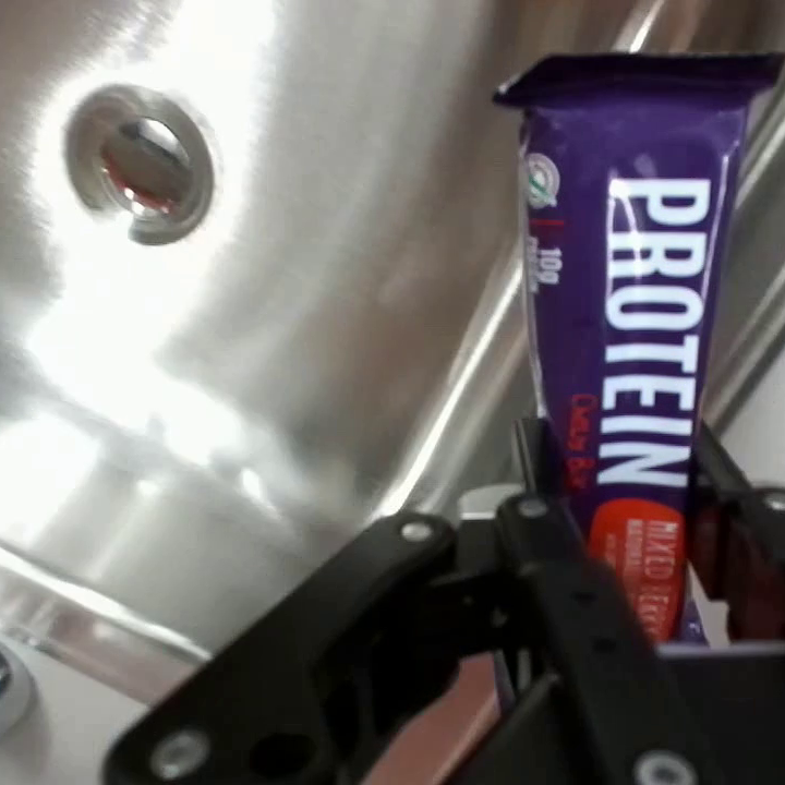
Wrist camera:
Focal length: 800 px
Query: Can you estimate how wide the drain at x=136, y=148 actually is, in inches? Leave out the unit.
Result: 2.7
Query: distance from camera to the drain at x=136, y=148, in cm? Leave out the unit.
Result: 34.6
